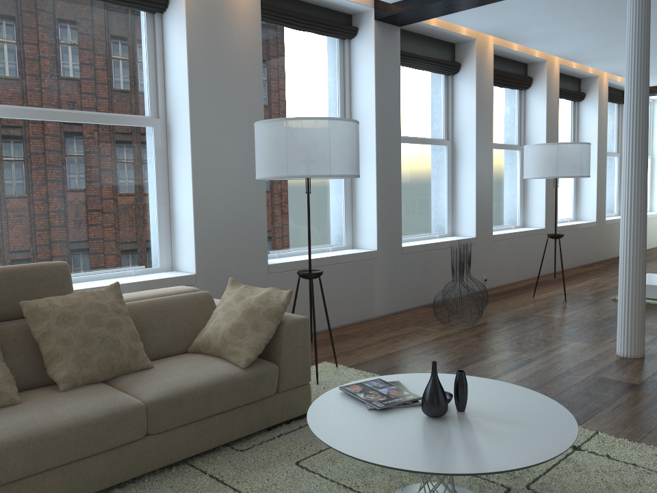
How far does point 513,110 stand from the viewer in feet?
28.0

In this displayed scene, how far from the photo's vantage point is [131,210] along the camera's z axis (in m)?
4.50

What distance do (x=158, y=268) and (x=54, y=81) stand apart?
1.51m

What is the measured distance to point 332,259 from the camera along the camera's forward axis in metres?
5.56

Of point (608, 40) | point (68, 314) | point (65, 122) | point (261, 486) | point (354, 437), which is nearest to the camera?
point (354, 437)

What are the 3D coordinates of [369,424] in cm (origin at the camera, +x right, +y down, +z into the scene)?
(15, 66, 228)

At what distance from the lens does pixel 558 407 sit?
2.41 meters

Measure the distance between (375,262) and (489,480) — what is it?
3475 millimetres

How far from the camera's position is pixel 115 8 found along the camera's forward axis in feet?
14.3

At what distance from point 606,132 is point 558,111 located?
5.97ft

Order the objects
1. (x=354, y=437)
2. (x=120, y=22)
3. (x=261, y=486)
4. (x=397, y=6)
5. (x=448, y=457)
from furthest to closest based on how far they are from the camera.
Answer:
1. (x=397, y=6)
2. (x=120, y=22)
3. (x=261, y=486)
4. (x=354, y=437)
5. (x=448, y=457)

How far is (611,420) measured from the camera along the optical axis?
331 centimetres

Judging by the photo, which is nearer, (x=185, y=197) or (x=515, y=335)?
(x=185, y=197)

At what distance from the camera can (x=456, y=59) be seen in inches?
287

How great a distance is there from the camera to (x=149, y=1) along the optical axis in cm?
440

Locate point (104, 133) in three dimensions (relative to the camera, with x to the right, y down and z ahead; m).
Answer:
(-1.60, -0.80, 4.32)

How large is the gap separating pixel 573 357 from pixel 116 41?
4.09m

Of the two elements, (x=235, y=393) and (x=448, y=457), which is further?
(x=235, y=393)

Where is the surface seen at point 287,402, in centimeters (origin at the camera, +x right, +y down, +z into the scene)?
(-22, 84, 326)

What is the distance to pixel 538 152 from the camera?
650 centimetres

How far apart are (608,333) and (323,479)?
11.6 feet

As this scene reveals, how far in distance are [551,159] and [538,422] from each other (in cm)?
472

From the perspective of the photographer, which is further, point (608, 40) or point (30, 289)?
point (608, 40)
